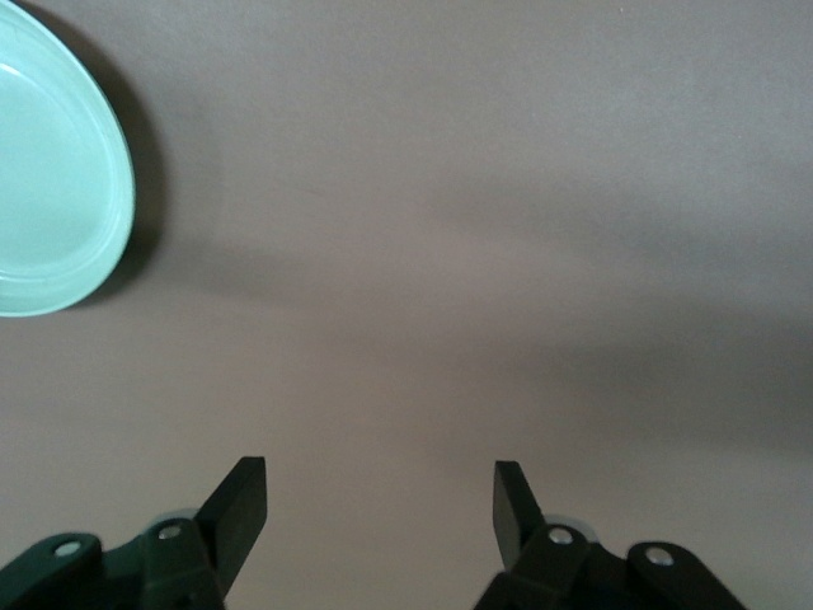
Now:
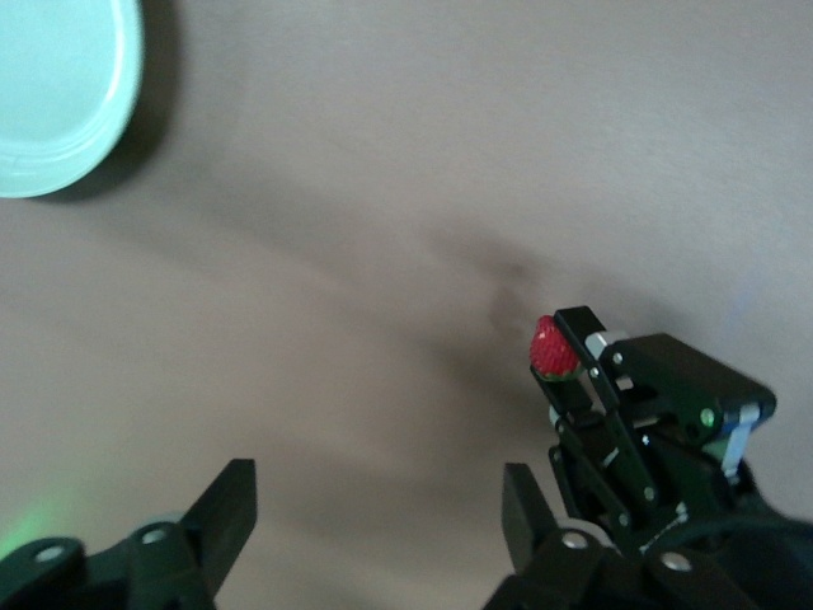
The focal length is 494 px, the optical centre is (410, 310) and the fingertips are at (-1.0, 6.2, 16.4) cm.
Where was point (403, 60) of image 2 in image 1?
[346, 107]
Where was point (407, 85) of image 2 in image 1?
[355, 127]
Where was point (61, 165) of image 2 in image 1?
[84, 273]
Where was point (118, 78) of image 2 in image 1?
[115, 187]
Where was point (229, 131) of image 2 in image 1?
[216, 206]
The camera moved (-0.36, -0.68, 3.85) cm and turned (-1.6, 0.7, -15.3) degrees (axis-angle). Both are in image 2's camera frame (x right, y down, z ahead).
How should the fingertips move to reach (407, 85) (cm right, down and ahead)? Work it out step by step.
Same point in image 1: (355, 127)
Lens distortion: small
Without the rotation = (355, 127) rotated by (1.6, -0.7, 15.3) degrees = (401, 102)
Disparity in y = 102 − 85 = 17 px
Pixels from centre = 102 − 310 = -208 px
Depth = (focal length × move down − pixels from centre × move ahead) ÷ disparity = (494 × (-0.68) − (-208) × 3.85) ÷ 17 = (-335.92 − (-800.8)) ÷ 17 = 464.88 ÷ 17 = 27.3 cm
Right of the camera = (x − centre x) × depth ÷ focal length = (407 − 410) × 27.3 ÷ 494 = -0.2 cm
Down from the camera = (y − centre y) × depth ÷ focal length = (85 − 310) × 27.3 ÷ 494 = -12.4 cm
Offset = (right, down, depth) − fingertips = (-0.2, -12.4, 27.3) − (-1.0, 6.2, 16.4) = (0.8, -18.6, 10.9) cm
If I closed now, would that point be between the fingertips? no
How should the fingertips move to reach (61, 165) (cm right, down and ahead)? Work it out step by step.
Same point in image 1: (84, 273)
Lens distortion: small
Without the rotation = (84, 273) rotated by (1.6, -0.7, 15.3) degrees = (97, 172)
Disparity in x = 97 − 61 = 36 px
Pixels from centre = 97 − 410 = -313 px
Depth = (focal length × move right − pixels from centre × move ahead) ÷ disparity = (494 × (-0.36) − (-313) × 3.85) ÷ 36 = (-177.84 − (-1205.05)) ÷ 36 = 1027.21 ÷ 36 = 28.5 cm
Right of the camera ≈ -20.4 cm
Down from the camera ≈ -8.5 cm
Offset = (right, down, depth) − fingertips = (-20.4, -8.5, 28.5) − (-1.0, 6.2, 16.4) = (-19.4, -14.7, 12.1) cm
If I closed now, would that point be between the fingertips? no
